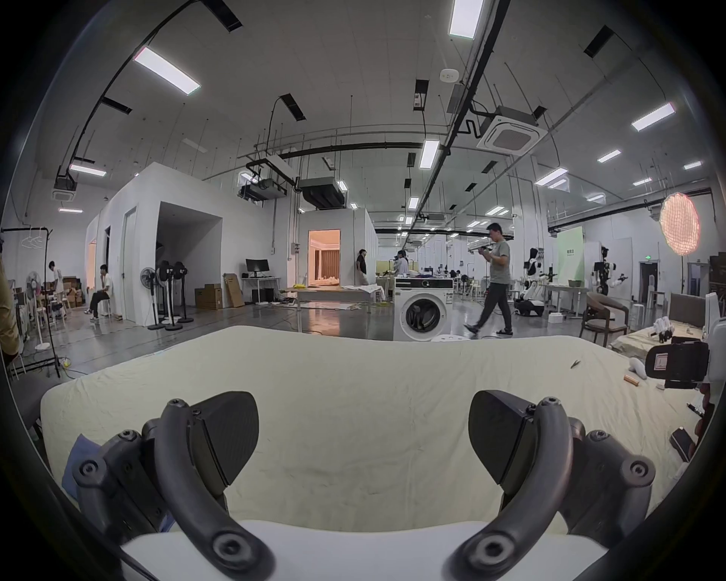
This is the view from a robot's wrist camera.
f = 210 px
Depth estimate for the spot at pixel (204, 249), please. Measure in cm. 468.4cm.
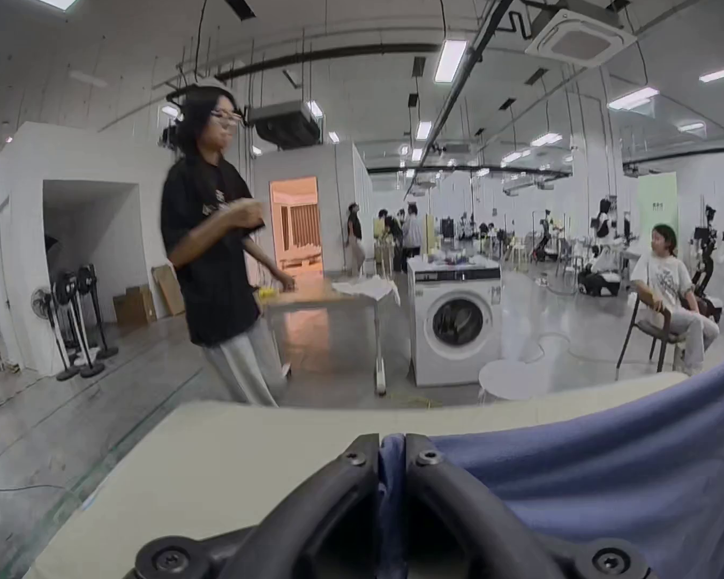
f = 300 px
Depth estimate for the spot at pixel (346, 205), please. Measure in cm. 673.4cm.
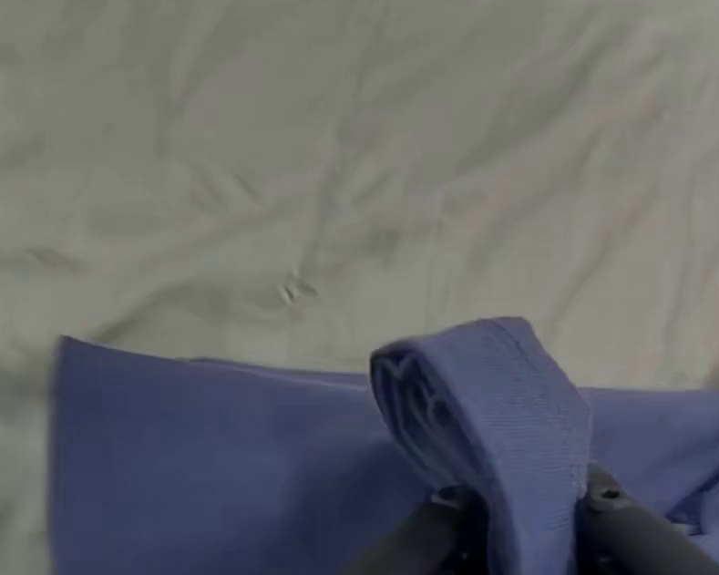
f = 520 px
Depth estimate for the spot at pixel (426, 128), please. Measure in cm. 24.6cm.
